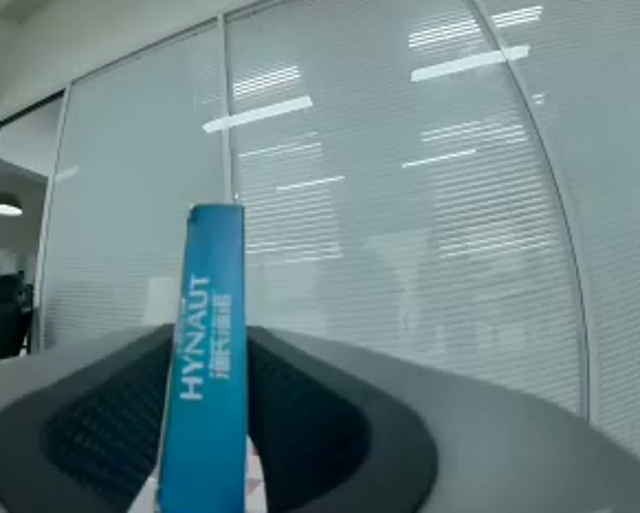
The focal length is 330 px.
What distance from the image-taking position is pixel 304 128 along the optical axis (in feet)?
3.839

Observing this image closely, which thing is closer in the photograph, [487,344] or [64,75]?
[487,344]

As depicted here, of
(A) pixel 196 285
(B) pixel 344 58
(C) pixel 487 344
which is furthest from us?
(B) pixel 344 58

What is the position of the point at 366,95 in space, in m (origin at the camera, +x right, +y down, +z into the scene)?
(0.193, -0.566, 1.140)

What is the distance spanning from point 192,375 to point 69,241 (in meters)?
1.646

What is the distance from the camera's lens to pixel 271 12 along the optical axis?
123.3 centimetres

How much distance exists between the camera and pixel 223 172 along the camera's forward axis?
3.909 ft

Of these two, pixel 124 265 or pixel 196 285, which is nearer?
pixel 196 285

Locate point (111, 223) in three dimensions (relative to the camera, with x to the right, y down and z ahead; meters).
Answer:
(-0.902, -0.110, 1.254)

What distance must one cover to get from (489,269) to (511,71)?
677 millimetres

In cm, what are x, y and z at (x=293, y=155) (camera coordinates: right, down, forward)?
(-8.5, -36.2, 116.9)

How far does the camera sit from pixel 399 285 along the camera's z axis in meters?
1.082

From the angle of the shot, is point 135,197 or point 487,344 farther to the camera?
point 135,197

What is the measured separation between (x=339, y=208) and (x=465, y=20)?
87.6 cm

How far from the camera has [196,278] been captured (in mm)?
106

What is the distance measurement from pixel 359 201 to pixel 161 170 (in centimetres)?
81.1

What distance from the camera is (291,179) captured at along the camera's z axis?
116.6 centimetres

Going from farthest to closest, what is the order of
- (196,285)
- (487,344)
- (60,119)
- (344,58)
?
1. (60,119)
2. (344,58)
3. (487,344)
4. (196,285)

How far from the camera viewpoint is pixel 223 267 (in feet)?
0.357

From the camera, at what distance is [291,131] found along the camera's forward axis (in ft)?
3.869

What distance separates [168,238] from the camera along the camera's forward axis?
3.956 ft

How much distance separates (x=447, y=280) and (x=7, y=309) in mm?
1601

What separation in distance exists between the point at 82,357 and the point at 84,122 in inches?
73.39
